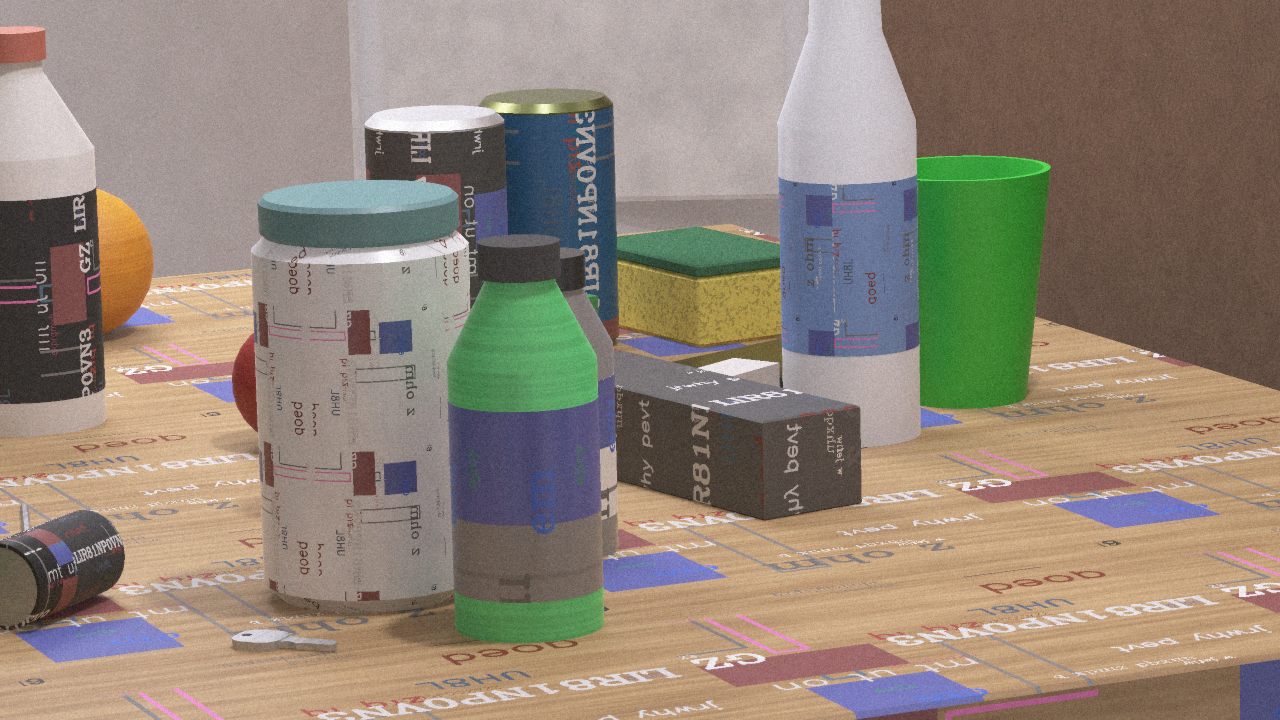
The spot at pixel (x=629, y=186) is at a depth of 4.25 m.
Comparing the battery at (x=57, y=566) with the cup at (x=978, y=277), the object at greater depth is the cup.
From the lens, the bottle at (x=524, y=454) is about 1.71 m away.
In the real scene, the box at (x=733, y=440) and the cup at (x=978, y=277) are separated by 0.23 m, point to point.
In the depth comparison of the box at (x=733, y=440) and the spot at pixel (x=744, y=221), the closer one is the box at (x=733, y=440).
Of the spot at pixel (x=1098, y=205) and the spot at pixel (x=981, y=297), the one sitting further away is the spot at pixel (x=1098, y=205).
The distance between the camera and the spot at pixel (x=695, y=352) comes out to 2.29 m.
